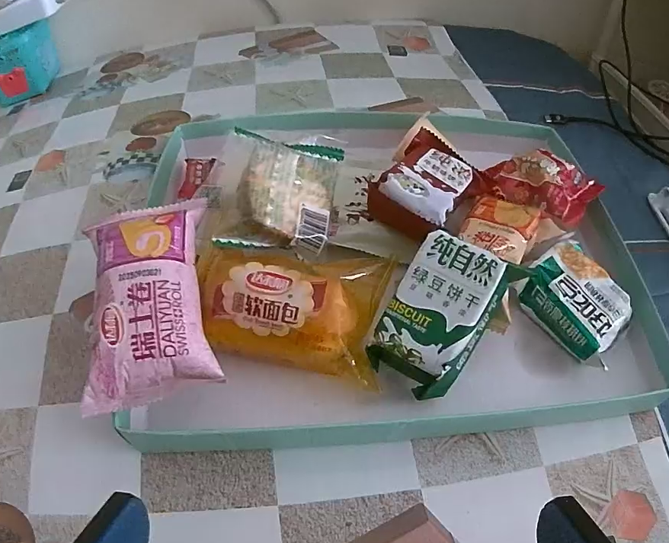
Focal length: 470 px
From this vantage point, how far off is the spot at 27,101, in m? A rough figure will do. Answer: 0.44 metres
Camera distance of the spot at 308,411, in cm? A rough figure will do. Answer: 22 centimetres
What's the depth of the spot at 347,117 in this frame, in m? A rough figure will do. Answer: 0.33 metres
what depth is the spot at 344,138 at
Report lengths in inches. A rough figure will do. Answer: 13 inches
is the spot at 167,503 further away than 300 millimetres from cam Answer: no
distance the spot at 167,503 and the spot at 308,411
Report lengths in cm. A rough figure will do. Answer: 8 centimetres
